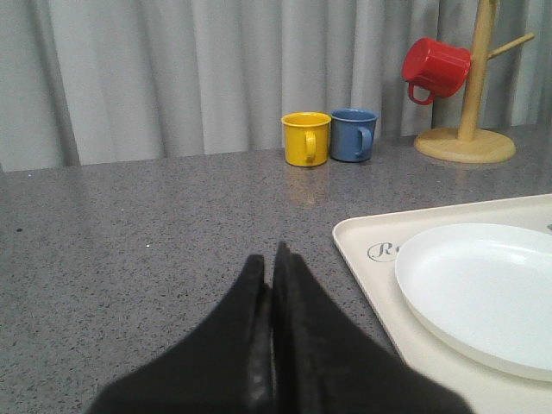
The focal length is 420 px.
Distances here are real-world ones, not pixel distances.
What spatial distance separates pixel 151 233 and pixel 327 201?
0.719 feet

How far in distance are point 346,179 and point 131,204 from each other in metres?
0.29

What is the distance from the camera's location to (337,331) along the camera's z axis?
0.256 ft

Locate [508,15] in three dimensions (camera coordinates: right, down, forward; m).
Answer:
(0.397, -0.294, 0.730)

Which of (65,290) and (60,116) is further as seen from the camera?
(60,116)

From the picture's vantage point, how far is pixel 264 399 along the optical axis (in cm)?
6.4

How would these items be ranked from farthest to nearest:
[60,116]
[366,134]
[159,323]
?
[60,116]
[366,134]
[159,323]

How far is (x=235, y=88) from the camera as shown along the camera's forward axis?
2.247 ft

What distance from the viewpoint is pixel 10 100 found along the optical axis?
0.64m

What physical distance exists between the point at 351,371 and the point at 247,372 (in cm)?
1.6

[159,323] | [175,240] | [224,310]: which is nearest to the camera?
[224,310]

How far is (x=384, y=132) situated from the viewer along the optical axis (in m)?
0.78

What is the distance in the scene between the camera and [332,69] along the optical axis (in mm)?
711

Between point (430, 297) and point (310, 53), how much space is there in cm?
45.2

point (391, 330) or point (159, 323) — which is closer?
point (391, 330)

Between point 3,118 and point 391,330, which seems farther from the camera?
point 3,118

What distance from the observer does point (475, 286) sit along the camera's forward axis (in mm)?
369

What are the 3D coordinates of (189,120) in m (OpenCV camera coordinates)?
(-0.146, -0.112, 0.705)

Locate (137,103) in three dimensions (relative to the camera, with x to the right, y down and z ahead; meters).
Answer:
(-0.217, -0.132, 0.664)

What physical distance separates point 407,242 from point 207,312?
0.19 meters

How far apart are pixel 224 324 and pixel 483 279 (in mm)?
359

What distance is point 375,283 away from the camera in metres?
0.38

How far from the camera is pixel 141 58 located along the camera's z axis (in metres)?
0.64
